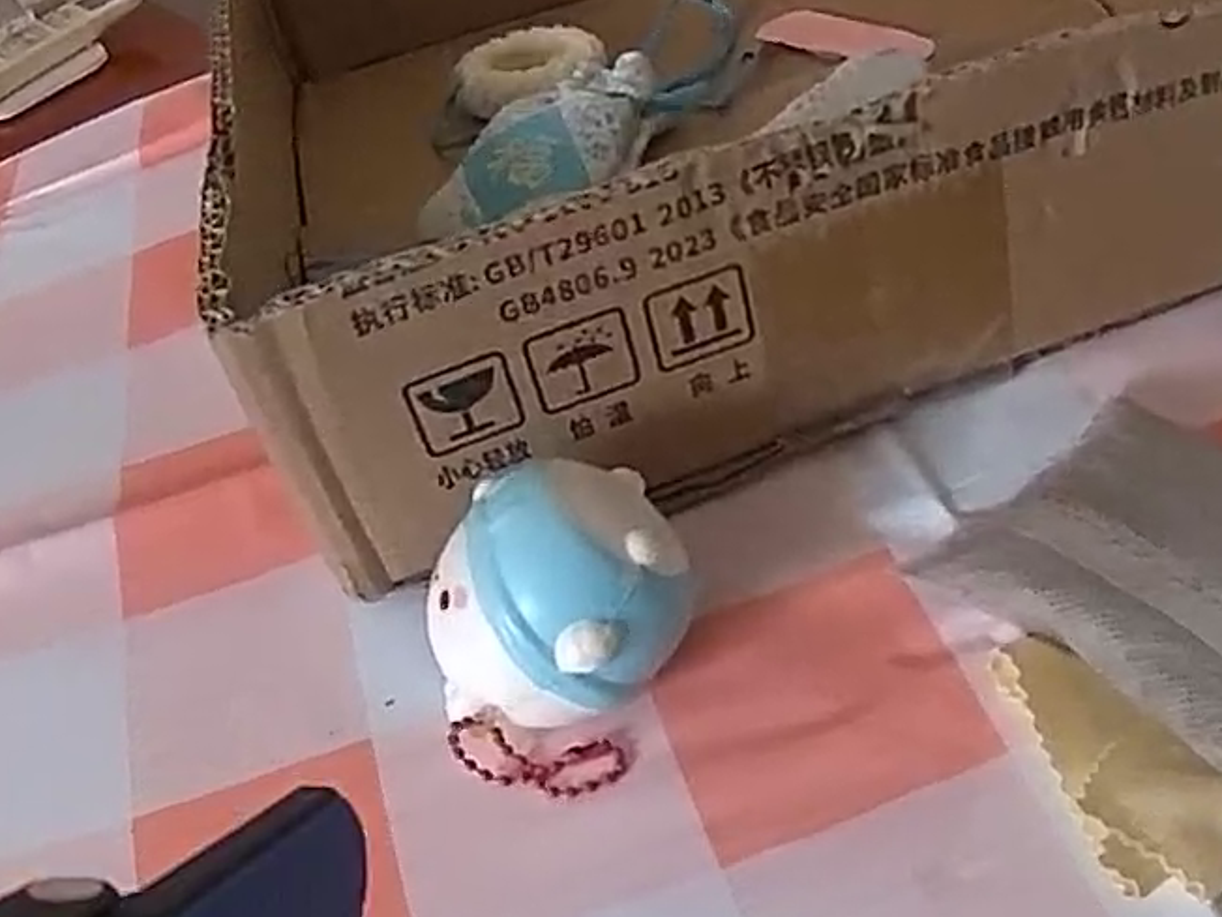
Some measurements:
The side of the image the blue-white plush toy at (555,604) must move toward to reach the cardboard box at (1129,105) is the right.
Toward the blue-white plush toy, the cardboard box at (1129,105) must move in the image in this vertical direction: down.
